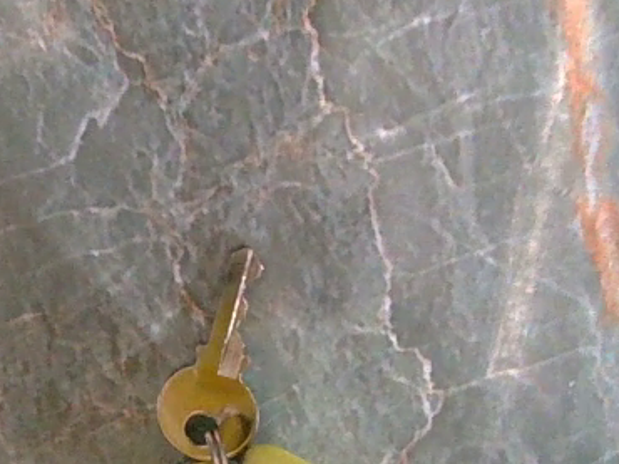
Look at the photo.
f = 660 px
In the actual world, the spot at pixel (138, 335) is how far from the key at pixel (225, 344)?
0.012 metres
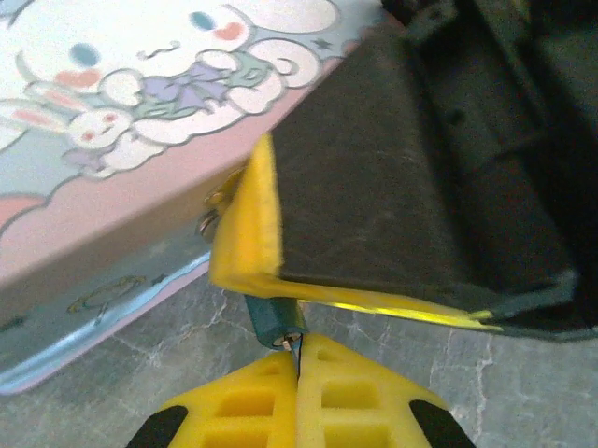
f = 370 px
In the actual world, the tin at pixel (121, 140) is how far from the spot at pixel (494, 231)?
0.077 metres
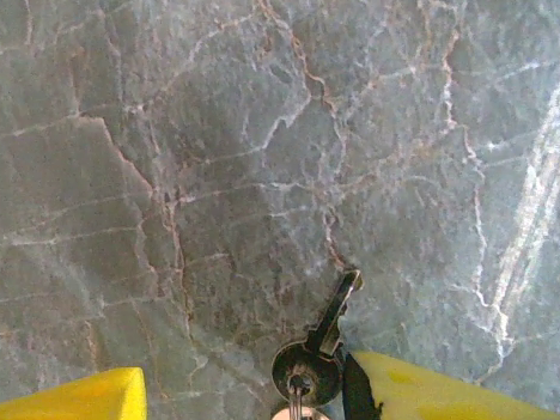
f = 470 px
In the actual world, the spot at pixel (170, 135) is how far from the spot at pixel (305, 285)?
0.038 metres
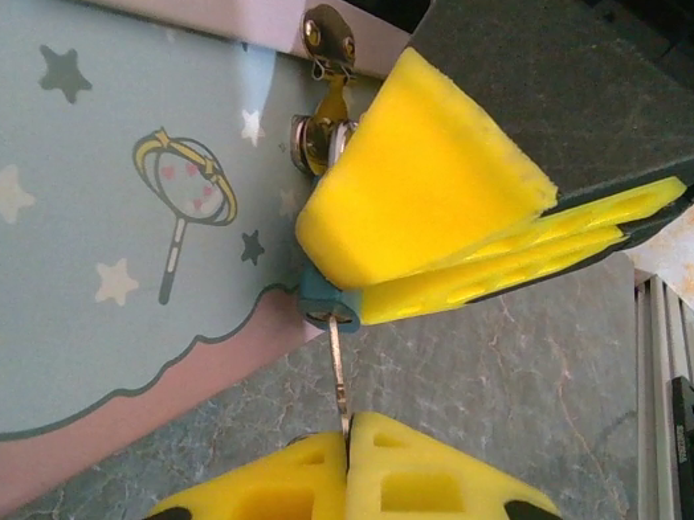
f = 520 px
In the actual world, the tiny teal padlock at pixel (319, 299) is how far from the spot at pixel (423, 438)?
0.031 metres
